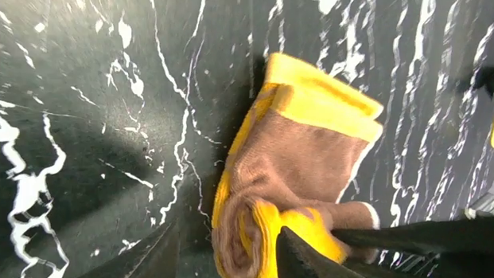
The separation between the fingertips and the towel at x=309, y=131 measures ten centimetres.
